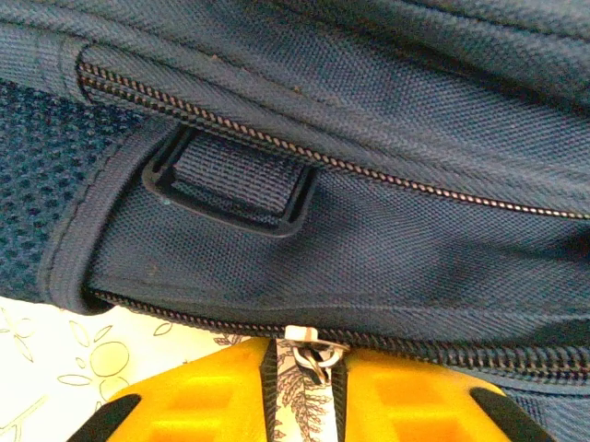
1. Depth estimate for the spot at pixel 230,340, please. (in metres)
0.118
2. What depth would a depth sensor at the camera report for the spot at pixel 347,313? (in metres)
0.071
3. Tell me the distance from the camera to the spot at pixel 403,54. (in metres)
0.066
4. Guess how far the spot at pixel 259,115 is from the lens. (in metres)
0.067
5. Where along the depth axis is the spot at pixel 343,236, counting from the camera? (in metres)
0.075
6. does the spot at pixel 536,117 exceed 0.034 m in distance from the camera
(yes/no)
Yes.
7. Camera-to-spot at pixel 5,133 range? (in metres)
0.078
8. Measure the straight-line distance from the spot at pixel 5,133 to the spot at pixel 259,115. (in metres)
0.058
